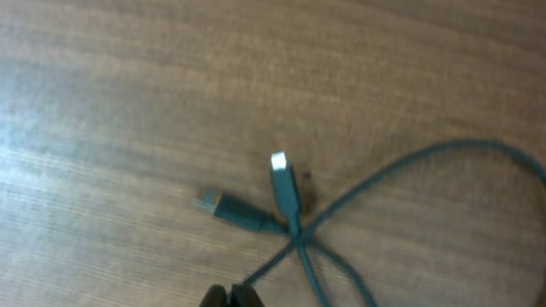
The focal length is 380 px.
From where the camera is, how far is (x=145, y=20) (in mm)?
225

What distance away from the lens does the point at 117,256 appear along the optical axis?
197 millimetres

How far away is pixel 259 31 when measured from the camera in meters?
0.228

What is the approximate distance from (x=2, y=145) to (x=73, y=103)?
47 millimetres

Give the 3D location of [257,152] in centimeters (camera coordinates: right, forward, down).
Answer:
(-0.9, 21.4, 0.0)

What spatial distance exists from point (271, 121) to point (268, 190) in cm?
3.9

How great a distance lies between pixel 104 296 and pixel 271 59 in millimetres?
161

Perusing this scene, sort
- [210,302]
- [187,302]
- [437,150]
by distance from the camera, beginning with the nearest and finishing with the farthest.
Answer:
1. [210,302]
2. [187,302]
3. [437,150]

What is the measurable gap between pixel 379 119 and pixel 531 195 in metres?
0.090

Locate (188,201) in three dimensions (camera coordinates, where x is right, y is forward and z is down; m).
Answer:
(-0.046, 0.206, 0.026)

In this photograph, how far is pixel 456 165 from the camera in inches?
8.69

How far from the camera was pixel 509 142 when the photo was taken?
22.6 cm

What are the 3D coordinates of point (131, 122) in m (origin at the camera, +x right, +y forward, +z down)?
(-0.081, 0.212, -0.018)

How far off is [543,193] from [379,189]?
0.088 metres

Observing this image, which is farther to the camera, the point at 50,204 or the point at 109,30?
the point at 109,30

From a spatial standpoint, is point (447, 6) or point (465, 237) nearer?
point (465, 237)

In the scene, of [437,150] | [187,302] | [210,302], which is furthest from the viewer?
[437,150]

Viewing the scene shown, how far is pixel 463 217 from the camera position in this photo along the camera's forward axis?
215 millimetres

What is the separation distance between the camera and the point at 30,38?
8.54 inches

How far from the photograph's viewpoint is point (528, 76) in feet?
0.769

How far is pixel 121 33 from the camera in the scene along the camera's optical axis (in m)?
0.222

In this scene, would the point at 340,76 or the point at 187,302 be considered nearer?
the point at 187,302

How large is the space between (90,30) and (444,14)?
0.692ft
